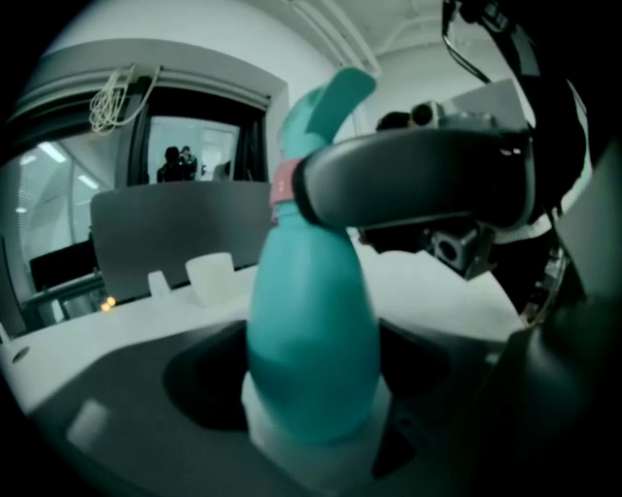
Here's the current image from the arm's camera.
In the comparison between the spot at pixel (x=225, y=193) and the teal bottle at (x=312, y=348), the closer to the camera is the teal bottle at (x=312, y=348).
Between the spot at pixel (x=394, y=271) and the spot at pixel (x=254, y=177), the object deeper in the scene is the spot at pixel (x=254, y=177).
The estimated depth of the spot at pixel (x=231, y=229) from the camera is 358 mm.
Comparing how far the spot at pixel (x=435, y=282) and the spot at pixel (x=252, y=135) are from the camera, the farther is the spot at pixel (x=252, y=135).
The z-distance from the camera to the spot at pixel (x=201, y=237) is 304 mm.
